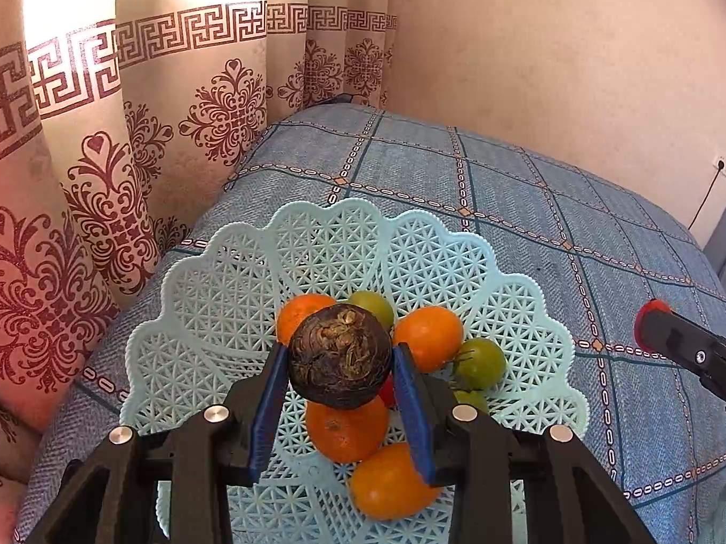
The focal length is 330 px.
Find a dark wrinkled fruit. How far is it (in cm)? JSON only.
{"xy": [340, 350], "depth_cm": 11.1}
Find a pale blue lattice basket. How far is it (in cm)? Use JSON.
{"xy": [298, 251], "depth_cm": 20.3}
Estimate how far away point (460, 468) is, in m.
0.064
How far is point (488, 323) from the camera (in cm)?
18.4
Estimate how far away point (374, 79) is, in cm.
69.7
